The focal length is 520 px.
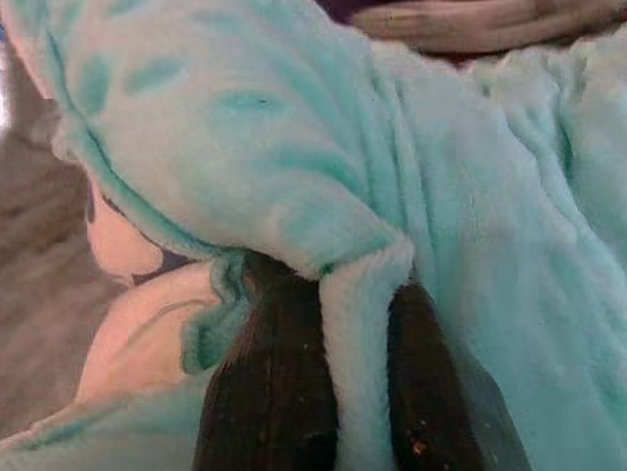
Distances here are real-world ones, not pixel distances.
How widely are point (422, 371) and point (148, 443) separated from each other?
0.139 feet

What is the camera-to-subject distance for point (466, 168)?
4.60 inches

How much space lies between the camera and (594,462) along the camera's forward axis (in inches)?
3.61

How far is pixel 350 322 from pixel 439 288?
0.045m

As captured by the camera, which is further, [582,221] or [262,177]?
[582,221]

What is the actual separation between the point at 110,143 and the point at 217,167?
0.030 metres

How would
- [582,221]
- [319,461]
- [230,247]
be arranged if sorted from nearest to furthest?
[319,461]
[230,247]
[582,221]

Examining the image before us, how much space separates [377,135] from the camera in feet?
0.365

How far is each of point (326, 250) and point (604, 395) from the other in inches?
2.47

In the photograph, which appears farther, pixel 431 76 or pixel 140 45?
pixel 431 76

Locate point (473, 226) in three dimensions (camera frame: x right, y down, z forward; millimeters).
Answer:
(33, -2, 109)

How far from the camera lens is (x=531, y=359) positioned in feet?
0.320

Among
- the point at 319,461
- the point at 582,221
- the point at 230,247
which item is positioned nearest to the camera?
the point at 319,461

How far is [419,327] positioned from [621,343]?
0.055 meters

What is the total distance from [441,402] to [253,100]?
56mm

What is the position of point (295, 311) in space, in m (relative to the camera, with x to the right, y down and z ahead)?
(-0.002, 0.010, 0.068)

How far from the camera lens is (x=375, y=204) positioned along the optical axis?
0.102 metres

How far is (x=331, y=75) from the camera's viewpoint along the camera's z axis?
0.113 meters

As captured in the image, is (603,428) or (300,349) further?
(603,428)

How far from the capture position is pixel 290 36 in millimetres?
112

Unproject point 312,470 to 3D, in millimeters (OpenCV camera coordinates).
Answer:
(0, 27, 60)

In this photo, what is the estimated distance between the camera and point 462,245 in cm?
10.7

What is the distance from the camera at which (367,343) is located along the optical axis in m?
0.064
